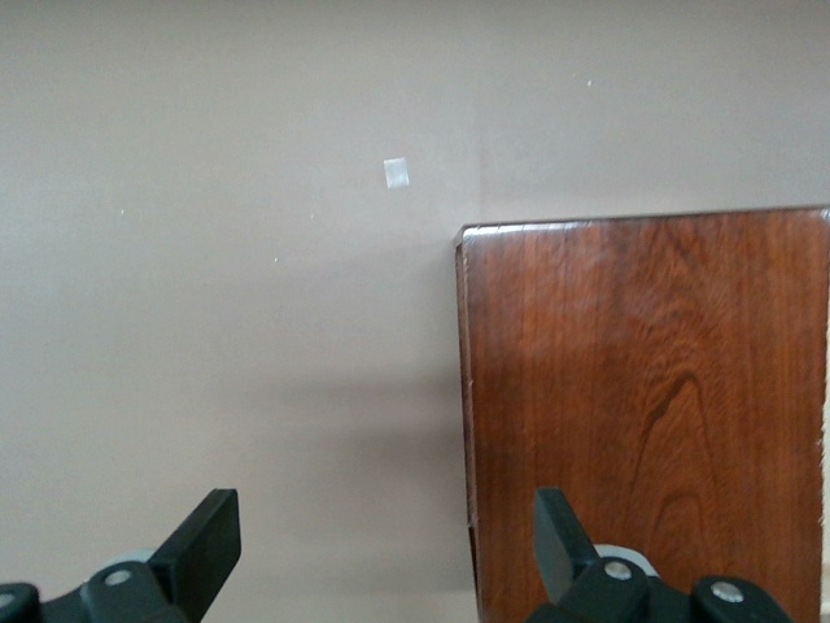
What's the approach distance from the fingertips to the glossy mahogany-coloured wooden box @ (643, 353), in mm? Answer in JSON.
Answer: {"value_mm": 197}
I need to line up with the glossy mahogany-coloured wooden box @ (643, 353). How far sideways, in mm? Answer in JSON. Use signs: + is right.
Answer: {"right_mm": 171}
